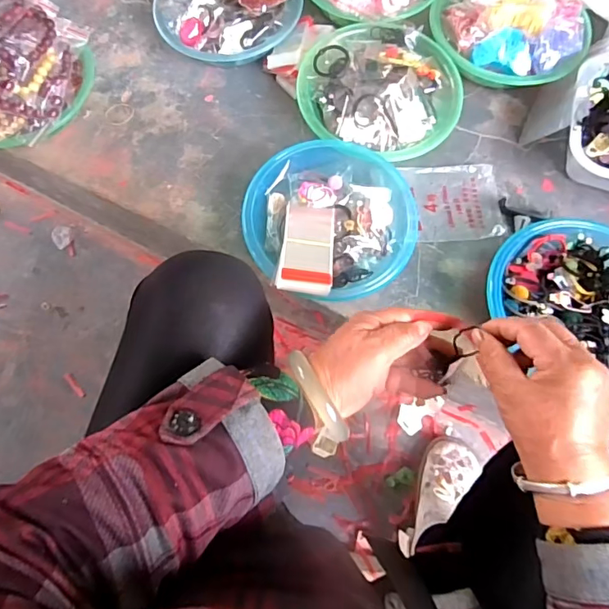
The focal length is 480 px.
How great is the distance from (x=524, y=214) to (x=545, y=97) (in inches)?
8.07

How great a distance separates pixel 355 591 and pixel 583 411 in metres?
0.192

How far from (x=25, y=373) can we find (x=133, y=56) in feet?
1.880

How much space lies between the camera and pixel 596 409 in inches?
13.31

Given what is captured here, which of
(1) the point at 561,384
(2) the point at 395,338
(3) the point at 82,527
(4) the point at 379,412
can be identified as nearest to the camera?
(3) the point at 82,527

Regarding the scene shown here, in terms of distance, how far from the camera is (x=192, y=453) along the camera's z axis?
13.01 inches

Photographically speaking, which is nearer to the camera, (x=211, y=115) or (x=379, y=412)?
(x=211, y=115)

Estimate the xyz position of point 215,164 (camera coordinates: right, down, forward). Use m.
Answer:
(-0.139, -0.220, 0.717)

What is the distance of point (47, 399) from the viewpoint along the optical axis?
799 millimetres

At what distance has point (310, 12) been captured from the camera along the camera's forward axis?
2.519 feet

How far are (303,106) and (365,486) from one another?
1.911 feet

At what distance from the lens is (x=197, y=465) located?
331 millimetres

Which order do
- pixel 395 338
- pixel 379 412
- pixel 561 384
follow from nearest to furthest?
1. pixel 561 384
2. pixel 395 338
3. pixel 379 412

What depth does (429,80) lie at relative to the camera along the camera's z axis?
70.1 cm

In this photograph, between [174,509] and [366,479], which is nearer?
[174,509]

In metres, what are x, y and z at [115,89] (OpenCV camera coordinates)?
(-0.317, -0.358, 0.737)

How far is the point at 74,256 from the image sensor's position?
0.865 meters

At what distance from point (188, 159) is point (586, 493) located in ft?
2.043

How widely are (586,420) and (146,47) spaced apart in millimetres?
813

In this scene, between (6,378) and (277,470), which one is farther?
(6,378)

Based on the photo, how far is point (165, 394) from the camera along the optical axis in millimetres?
367

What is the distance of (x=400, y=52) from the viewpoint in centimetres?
69.7

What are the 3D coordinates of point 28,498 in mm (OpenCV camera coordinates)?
(-163, 111, 291)
